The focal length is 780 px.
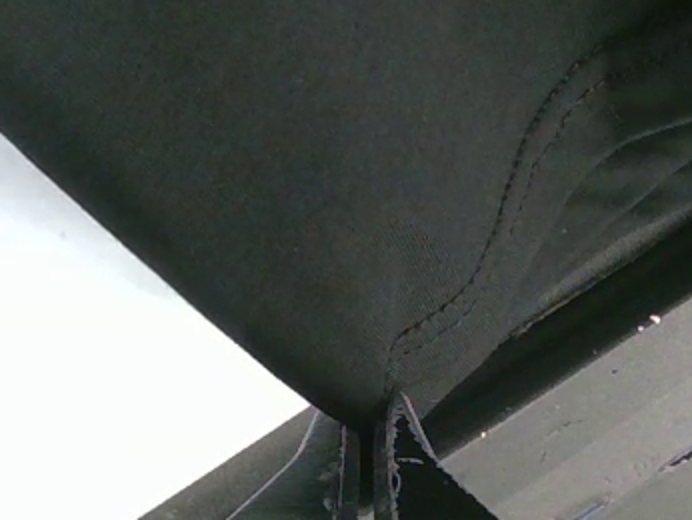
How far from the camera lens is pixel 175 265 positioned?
0.421 ft

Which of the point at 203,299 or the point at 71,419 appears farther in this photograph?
the point at 71,419

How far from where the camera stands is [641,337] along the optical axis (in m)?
0.205

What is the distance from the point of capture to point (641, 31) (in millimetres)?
145

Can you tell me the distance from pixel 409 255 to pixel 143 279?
2.02 inches

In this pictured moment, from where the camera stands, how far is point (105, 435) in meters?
0.168

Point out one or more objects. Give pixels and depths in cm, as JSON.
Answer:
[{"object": "shirt", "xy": [391, 91], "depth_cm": 13.3}]

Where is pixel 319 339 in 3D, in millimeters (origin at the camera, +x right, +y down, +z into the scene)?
(-5, 14, 139)

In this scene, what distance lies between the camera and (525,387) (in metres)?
0.204

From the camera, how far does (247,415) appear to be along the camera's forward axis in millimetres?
178

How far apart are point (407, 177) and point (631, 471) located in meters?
0.146

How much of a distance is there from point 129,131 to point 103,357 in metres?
0.057

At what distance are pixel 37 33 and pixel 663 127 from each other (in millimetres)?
112

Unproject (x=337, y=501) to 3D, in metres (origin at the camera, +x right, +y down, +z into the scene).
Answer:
(-0.001, 0.029, 0.092)

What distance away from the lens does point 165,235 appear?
0.415ft

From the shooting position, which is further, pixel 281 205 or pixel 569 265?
pixel 569 265

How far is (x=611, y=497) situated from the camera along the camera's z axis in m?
0.238

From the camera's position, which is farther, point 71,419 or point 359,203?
point 71,419
